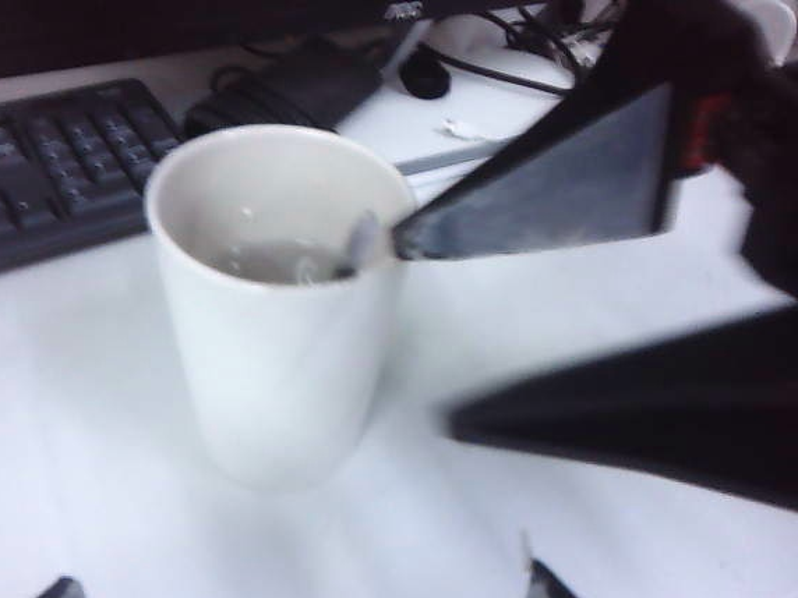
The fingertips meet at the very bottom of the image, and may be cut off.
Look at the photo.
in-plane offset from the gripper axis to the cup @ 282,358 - left: 17mm and down: 21mm
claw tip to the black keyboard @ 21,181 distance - 305mm
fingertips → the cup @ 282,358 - 105mm
